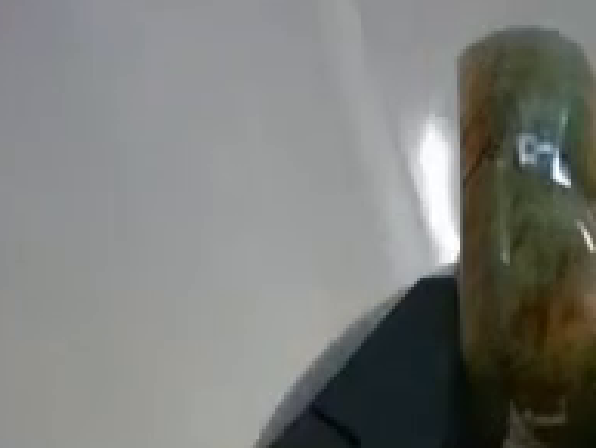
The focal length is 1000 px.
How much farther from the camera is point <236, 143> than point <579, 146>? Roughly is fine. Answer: Roughly 10 inches.
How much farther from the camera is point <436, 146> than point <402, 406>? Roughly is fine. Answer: Roughly 10 inches.
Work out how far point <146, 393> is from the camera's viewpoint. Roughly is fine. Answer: Roughly 15 inches.
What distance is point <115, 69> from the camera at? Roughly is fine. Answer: Roughly 14 inches.
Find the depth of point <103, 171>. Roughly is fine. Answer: Roughly 14 inches.
